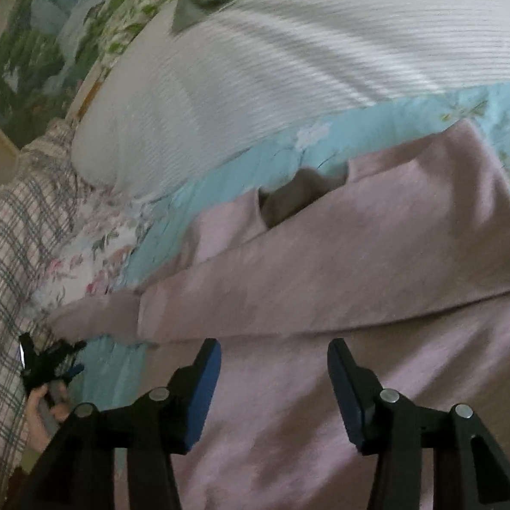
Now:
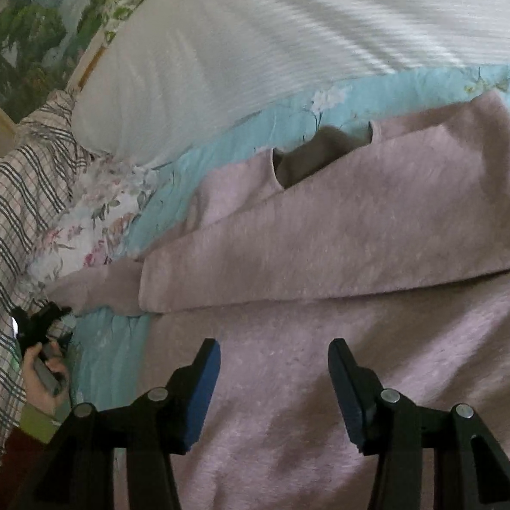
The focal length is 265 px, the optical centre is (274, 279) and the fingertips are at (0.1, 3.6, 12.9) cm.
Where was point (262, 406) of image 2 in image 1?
[246, 428]
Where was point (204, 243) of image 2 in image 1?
[195, 279]
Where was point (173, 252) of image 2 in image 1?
[168, 287]
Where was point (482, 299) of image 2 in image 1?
[440, 333]
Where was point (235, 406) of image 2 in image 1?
[222, 427]
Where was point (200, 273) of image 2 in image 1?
[192, 307]
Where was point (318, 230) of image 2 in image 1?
[296, 269]
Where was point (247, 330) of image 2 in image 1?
[232, 362]
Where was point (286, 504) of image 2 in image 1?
out of view
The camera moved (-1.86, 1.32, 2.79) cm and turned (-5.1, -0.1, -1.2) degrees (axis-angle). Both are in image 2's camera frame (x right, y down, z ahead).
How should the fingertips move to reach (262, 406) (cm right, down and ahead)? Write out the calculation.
Same point in image 1: (246, 428)
Lens distortion: too large to triangulate
Estimated depth ≈ 18.4 cm
Right of the camera ≈ -0.9 cm
Down from the camera ≈ 9.6 cm
Offset = (right, down, depth) − fingertips = (-0.9, 9.6, 18.4) − (0.1, 3.6, 12.9) = (-1.0, 6.0, 5.5) cm
Would the fingertips close on that exact spot? no
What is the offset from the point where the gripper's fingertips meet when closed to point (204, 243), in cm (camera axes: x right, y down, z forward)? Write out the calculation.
Same point in image 1: (195, 279)
Lens distortion: too large to triangulate
Estimated depth ≈ 31.0 cm
Right of the camera ≈ -8.6 cm
Down from the camera ≈ -4.4 cm
Offset = (right, down, depth) − fingertips = (-8.6, -4.4, 31.0) − (0.1, 3.6, 12.9) = (-8.7, -8.0, 18.1) cm
Would the fingertips close on that exact spot? no
